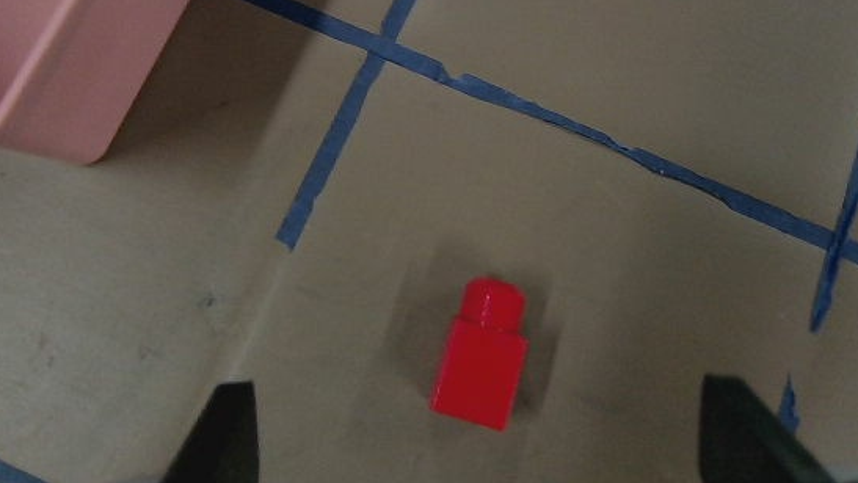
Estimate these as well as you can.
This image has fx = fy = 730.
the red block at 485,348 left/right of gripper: right
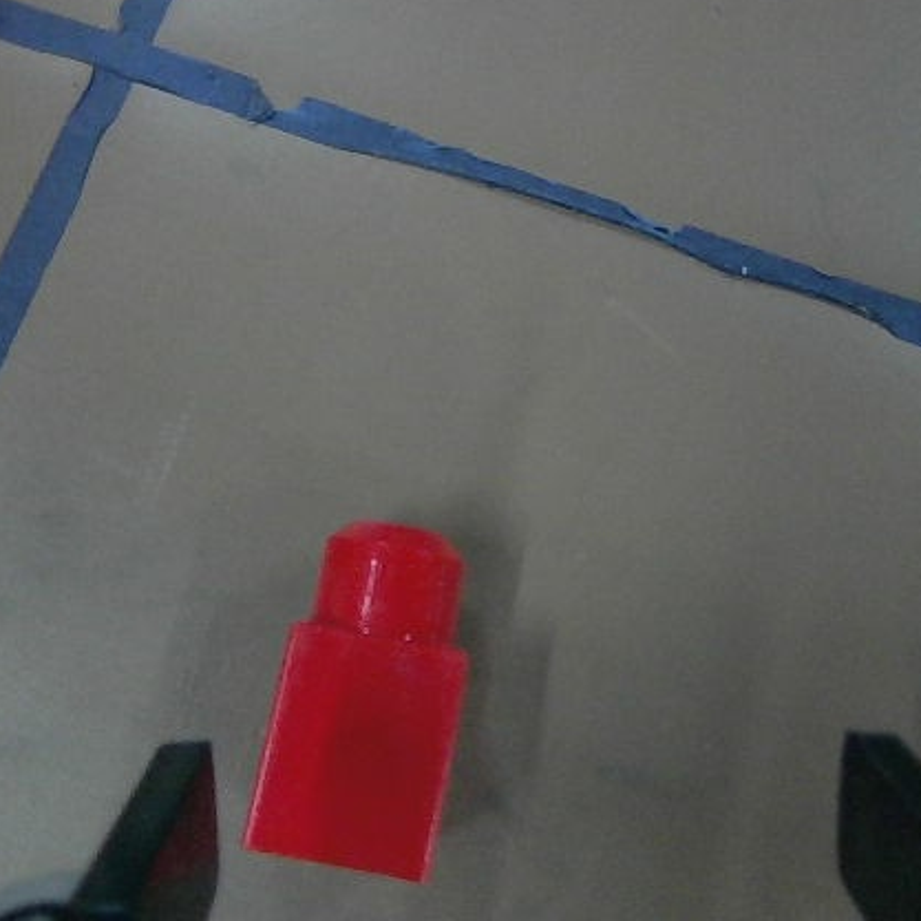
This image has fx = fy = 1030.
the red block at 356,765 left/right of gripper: left
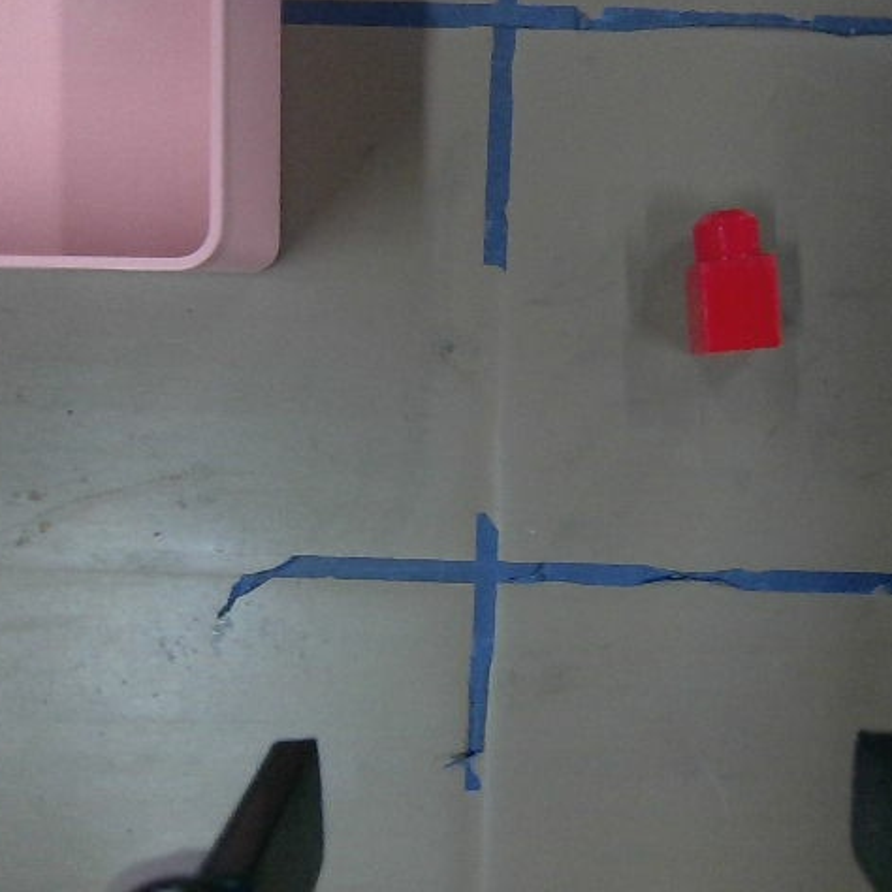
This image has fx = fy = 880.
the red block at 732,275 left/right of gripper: right
